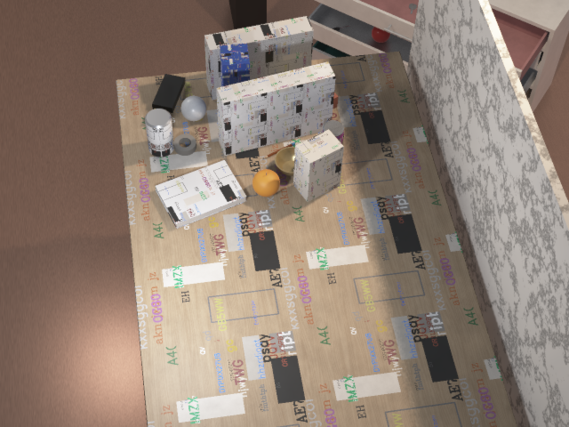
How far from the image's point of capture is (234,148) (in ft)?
8.777

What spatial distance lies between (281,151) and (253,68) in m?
0.253

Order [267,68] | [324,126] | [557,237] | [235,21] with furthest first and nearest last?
[235,21], [267,68], [324,126], [557,237]

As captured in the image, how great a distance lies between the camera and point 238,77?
264.0 centimetres

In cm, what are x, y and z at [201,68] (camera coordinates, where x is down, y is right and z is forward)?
(-57.9, -33.1, 414.8)

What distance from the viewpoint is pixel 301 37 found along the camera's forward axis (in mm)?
2710

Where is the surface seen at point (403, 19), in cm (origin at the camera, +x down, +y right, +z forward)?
(-70.1, 42.8, 375.8)

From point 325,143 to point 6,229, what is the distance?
159.2 cm

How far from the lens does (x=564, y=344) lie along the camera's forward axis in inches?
79.61

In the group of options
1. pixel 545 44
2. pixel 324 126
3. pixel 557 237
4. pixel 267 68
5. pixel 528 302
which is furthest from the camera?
pixel 545 44

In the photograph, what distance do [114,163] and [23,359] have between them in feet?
2.776

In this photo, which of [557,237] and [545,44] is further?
[545,44]

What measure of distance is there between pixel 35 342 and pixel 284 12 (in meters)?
1.767

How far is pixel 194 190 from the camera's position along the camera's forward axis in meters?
2.595

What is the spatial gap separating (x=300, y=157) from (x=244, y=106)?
0.627ft

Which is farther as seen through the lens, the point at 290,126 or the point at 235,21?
the point at 235,21

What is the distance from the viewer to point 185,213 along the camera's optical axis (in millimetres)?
2554

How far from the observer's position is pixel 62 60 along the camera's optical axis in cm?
415.4

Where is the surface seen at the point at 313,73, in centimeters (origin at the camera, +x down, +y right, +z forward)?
(-34.8, 7.2, 259.0)

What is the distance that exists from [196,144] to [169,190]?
0.542 feet

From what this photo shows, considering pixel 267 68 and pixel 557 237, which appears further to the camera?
pixel 267 68

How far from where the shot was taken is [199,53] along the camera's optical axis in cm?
419.4

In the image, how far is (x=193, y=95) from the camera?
281.0 centimetres
